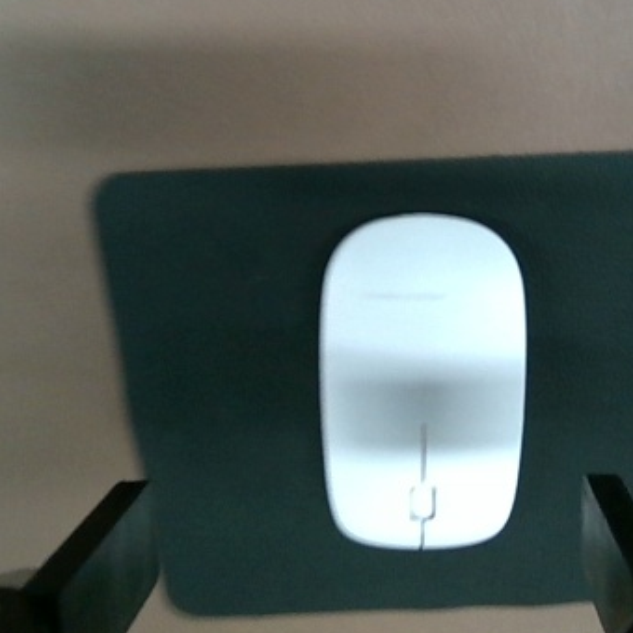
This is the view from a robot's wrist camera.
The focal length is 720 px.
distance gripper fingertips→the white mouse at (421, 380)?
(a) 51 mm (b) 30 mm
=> (a)
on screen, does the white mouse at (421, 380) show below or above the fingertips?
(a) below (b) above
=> (b)
